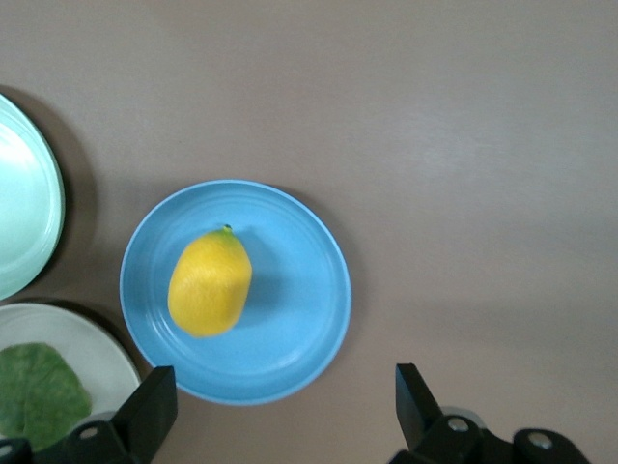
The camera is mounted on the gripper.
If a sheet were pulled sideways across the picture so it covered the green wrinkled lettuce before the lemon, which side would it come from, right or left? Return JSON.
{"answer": "left"}

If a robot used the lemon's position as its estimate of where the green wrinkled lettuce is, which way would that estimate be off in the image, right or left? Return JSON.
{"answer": "right"}

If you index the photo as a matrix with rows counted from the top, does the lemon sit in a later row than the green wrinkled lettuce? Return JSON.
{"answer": "no"}

